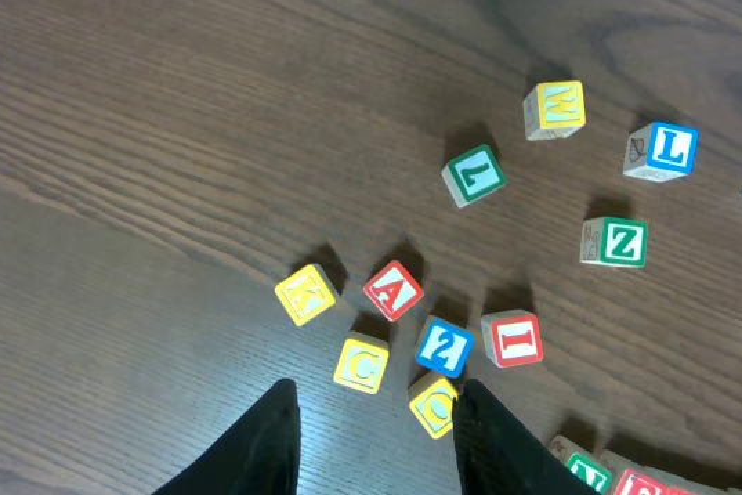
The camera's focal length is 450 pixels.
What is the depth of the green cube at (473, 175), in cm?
29.3
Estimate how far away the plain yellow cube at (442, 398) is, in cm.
29.3
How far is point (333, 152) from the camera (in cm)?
32.5
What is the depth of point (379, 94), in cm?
32.6
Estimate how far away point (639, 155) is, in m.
0.301
